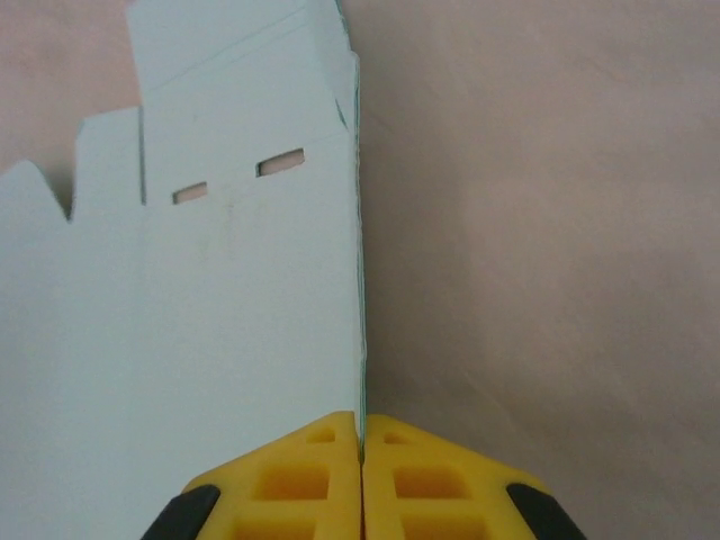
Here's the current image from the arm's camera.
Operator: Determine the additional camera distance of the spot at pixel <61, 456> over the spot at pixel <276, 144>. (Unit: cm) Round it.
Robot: 4
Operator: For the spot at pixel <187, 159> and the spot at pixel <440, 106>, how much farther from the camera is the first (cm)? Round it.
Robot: 5
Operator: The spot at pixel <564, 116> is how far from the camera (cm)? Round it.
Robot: 11
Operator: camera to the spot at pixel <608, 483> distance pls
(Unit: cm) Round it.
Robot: 10
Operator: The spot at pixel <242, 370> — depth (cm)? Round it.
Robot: 14
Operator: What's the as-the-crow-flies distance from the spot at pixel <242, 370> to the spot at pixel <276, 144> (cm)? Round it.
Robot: 8
